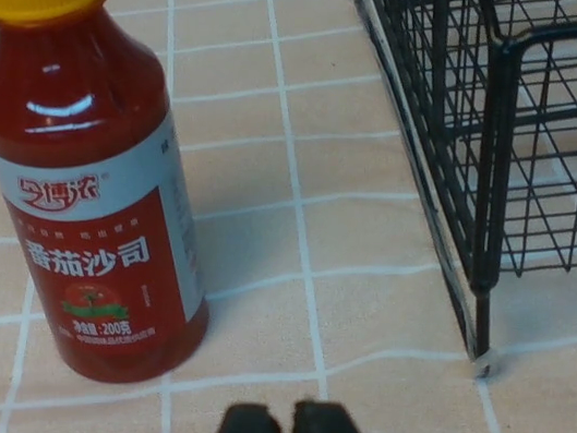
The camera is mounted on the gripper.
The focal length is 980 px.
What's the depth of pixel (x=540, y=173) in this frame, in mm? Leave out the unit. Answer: 364
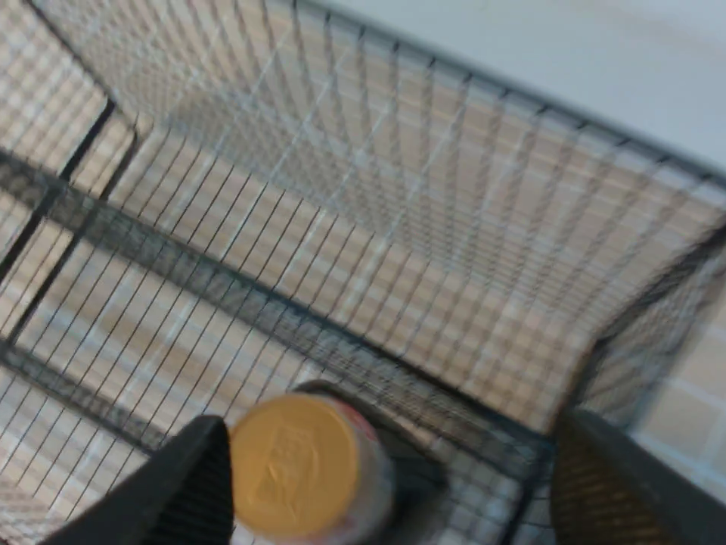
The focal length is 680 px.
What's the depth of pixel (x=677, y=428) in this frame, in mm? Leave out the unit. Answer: 414
